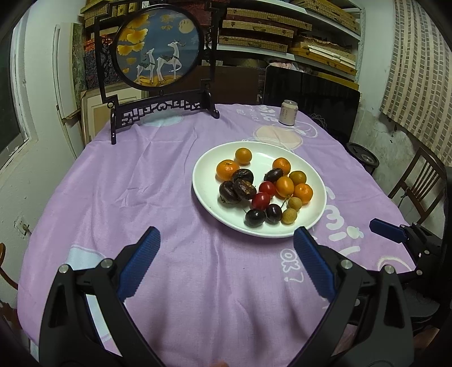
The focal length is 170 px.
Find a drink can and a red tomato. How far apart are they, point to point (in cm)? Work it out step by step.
Drink can: at (289, 107), depth: about 57.2 cm
Red tomato: at (261, 200), depth: about 27.5 cm
Gap across the image: about 34.7 cm
Depth gap = 57.2 - 27.5 = 29.7 cm
Distance = sqrt(gap across the image^2 + depth gap^2) = sqrt(34.7^2 + 29.7^2) = 45.7 cm
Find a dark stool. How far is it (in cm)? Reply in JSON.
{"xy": [361, 154], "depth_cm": 114.5}
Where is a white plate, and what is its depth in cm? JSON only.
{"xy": [206, 185], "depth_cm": 31.7}
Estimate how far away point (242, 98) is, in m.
1.223
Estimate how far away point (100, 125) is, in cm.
110.3
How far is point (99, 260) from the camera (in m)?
0.186
